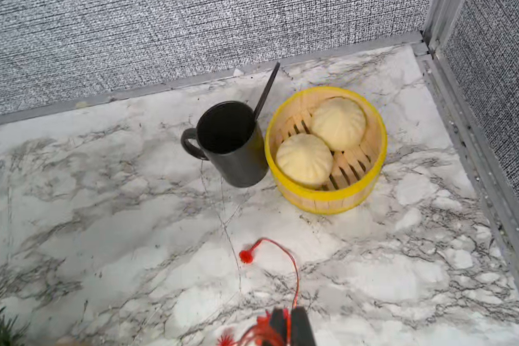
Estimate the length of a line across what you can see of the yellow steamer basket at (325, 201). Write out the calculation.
Physical size ~ 16.3 cm
Edge pixels: (267, 130), (381, 169)
Apparent size = sqrt((381 - 267)**2 + (169 - 130)**2) = 120 px
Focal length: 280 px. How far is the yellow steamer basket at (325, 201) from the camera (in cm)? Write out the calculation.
Depth = focal length * physical size / apparent size = 280 * 16.3 / 120 = 38.0 cm
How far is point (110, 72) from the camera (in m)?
0.524
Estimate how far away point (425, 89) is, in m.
0.477
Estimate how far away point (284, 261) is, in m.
0.380
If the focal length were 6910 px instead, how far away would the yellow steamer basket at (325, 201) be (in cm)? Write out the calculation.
Depth = focal length * physical size / apparent size = 6910 * 16.3 / 120 = 938.6 cm
